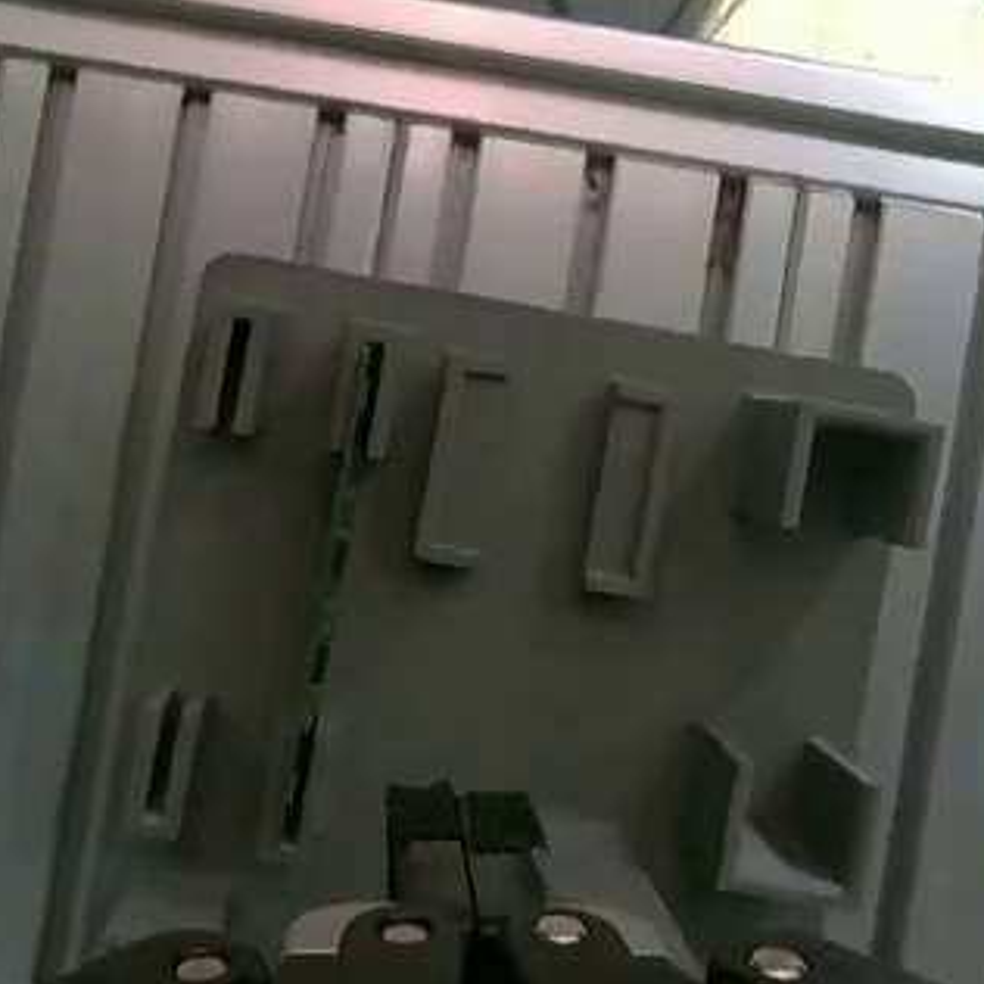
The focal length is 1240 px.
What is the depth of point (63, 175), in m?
0.358
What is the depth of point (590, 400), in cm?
35.0
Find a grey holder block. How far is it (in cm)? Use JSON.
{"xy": [839, 468], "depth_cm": 34.9}
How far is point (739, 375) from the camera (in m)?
0.351
